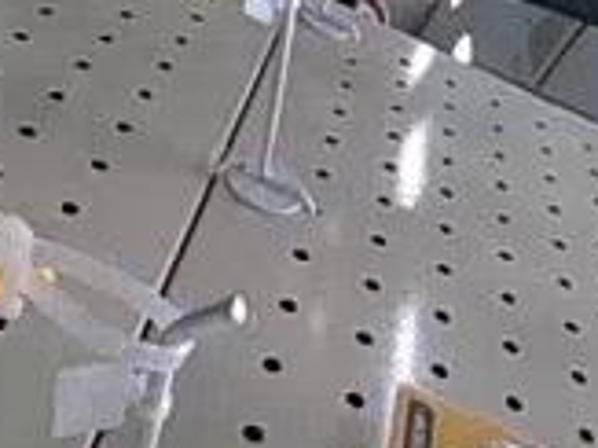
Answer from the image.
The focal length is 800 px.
[INFO] the surface at [265, 67] camera depth (centimeters): 40.0
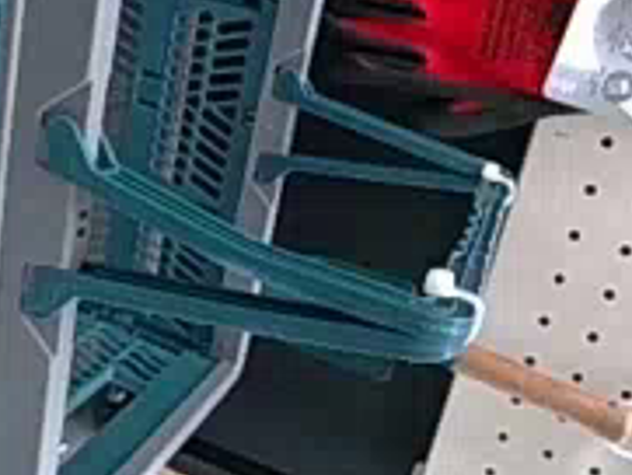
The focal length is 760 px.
[INFO] the surface at [326, 92] camera depth (centimeters): 46.8
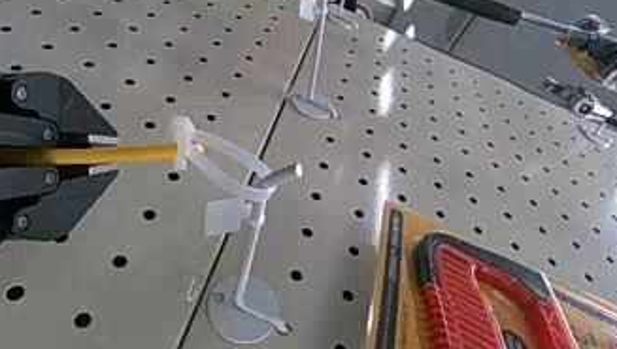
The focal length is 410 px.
[INFO] the surface at [348, 283] camera depth (centimeters): 22.4
